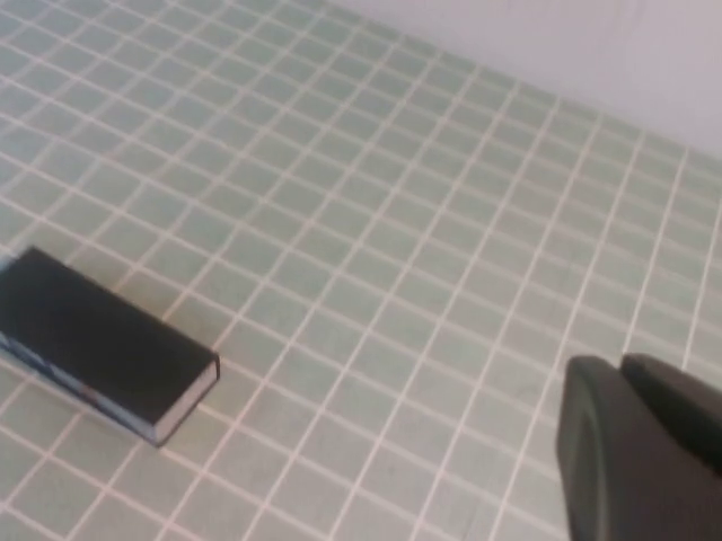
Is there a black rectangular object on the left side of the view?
Yes, a black rectangular object sits on the left.

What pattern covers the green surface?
A grid of pale lines

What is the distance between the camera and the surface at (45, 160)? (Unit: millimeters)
626

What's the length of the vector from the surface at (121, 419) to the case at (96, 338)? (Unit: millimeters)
59

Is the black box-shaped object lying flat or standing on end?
It is lying flat on the surface.

